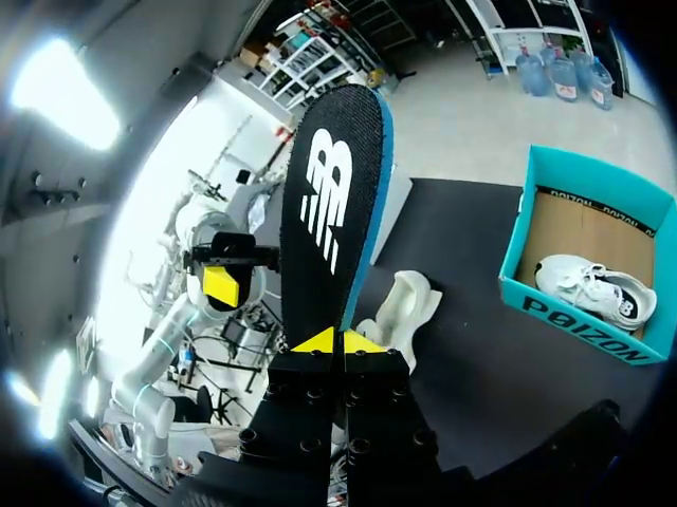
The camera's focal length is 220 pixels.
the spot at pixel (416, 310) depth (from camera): 16 inches
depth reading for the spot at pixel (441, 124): 71 inches
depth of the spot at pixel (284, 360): 3 inches
